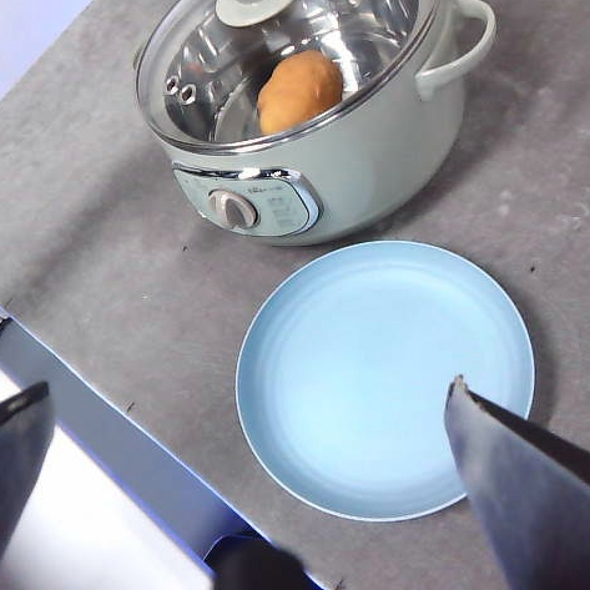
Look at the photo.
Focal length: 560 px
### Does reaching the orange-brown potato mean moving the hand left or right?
Right

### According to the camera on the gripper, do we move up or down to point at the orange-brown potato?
Up

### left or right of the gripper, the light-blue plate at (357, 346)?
Right

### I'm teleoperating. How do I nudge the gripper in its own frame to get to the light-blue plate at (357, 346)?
Right 3.1 inches, down 4.6 inches and forward 10.1 inches

